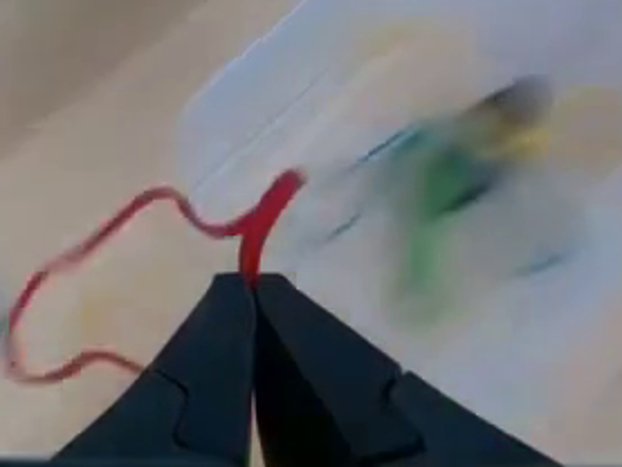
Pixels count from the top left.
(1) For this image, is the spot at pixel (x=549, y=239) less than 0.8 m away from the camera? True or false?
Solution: true
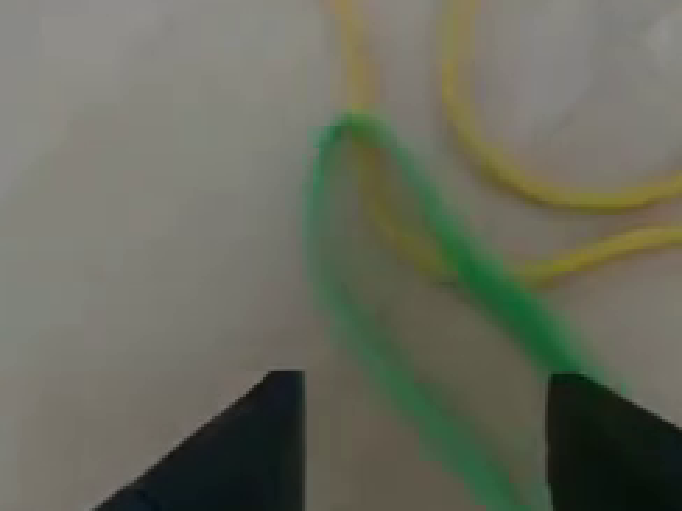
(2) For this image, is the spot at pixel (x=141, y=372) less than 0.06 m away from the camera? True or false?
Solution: false
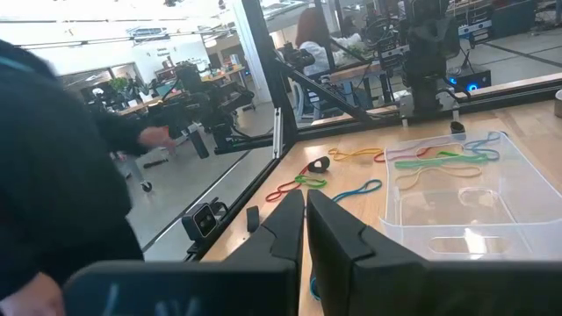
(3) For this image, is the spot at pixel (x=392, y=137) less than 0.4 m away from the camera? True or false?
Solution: false
